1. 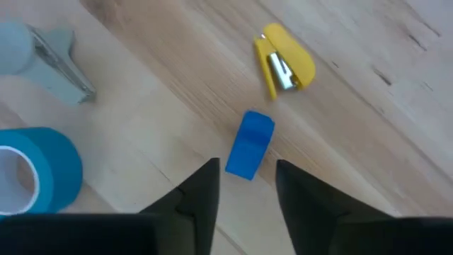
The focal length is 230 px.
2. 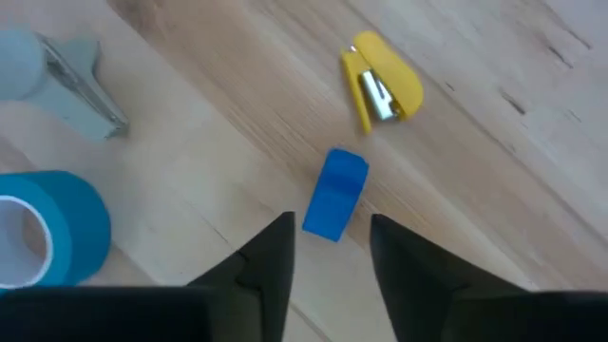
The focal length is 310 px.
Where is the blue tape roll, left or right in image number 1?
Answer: left
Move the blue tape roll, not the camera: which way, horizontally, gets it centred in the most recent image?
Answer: right
